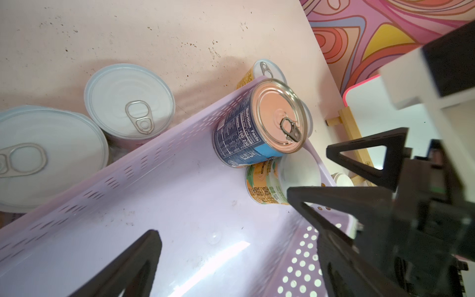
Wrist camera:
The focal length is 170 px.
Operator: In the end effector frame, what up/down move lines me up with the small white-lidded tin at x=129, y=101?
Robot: 5.1cm up.
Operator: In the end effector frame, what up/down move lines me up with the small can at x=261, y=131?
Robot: 2.3cm up.
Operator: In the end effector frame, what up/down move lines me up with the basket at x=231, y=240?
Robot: 13.3cm down.
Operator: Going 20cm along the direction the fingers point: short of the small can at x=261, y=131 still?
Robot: No.
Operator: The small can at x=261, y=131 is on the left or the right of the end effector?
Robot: Right.
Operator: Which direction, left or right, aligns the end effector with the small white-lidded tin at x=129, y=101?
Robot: Left.
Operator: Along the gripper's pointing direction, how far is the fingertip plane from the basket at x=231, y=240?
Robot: Roughly 9.3cm.
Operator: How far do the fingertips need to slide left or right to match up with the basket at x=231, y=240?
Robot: 0.9cm to the left.
